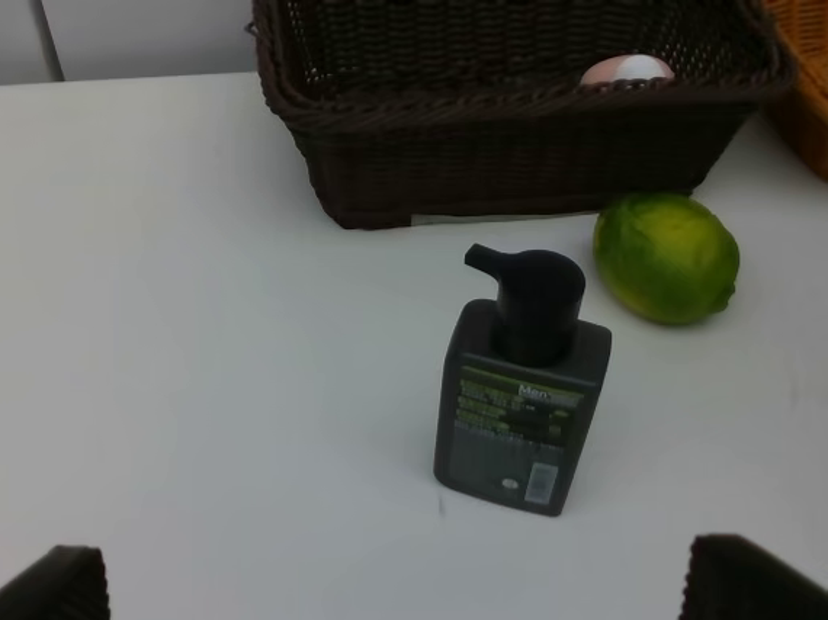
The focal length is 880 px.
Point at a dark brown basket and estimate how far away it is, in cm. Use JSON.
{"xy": [509, 132], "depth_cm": 47.9}
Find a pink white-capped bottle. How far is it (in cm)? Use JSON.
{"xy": [628, 70], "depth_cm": 51.0}
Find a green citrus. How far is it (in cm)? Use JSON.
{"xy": [666, 260], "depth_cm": 46.1}
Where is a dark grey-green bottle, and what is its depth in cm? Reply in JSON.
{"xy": [523, 391], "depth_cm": 35.2}
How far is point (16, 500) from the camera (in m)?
0.415
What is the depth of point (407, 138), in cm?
47.1
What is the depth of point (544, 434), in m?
0.368
